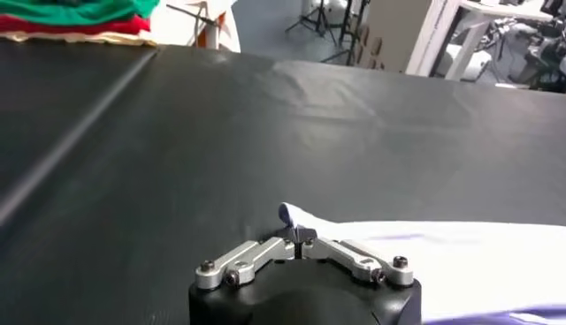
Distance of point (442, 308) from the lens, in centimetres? 21.2
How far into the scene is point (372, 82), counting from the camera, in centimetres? 44.7
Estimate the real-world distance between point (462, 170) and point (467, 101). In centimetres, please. 18.5
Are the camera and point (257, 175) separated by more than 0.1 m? yes
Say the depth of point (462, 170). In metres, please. 0.325
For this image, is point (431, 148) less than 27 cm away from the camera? no
